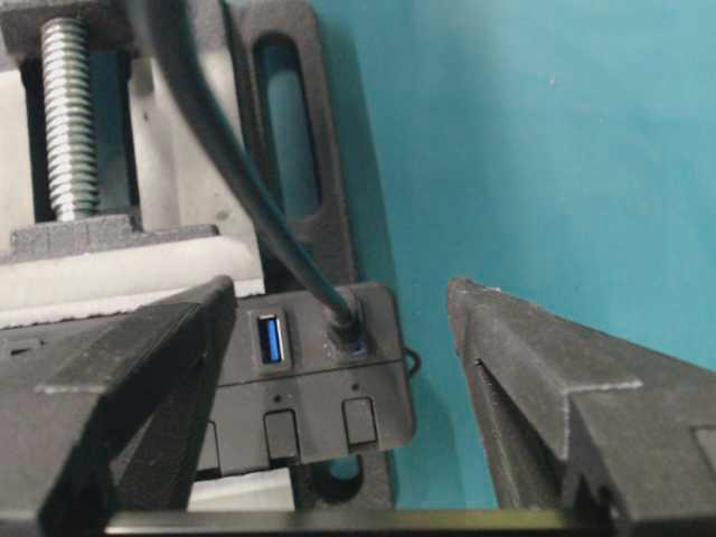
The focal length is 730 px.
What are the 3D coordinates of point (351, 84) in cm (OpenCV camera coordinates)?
(-0.1, -7.2, 27.0)

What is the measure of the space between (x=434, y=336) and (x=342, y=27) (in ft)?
0.40

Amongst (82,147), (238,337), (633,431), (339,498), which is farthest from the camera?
(339,498)

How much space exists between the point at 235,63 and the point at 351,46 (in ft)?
0.17

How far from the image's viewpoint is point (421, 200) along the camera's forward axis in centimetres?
26.3

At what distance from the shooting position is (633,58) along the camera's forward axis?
0.28 m

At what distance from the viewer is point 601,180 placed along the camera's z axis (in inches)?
10.63

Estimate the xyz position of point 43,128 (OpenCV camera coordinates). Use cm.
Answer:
(-10.0, -4.8, 23.3)

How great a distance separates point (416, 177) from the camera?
0.27 m

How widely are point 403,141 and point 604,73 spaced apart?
8.4 centimetres

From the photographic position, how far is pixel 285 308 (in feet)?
0.64

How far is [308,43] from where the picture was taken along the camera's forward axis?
0.26 m

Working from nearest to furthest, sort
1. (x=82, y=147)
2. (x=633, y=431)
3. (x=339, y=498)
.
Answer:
(x=633, y=431), (x=82, y=147), (x=339, y=498)

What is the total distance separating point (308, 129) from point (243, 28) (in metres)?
0.04

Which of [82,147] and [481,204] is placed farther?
[481,204]

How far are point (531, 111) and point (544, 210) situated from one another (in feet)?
0.13

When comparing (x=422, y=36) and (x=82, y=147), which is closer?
(x=82, y=147)

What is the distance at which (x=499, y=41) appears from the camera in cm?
27.8

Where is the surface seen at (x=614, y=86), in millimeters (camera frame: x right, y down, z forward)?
(100, -73, 278)

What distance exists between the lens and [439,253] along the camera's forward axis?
26.0 centimetres

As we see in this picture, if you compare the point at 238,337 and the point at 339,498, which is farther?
the point at 339,498

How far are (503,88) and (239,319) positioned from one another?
0.475 feet

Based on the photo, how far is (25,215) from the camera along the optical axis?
22.0 cm
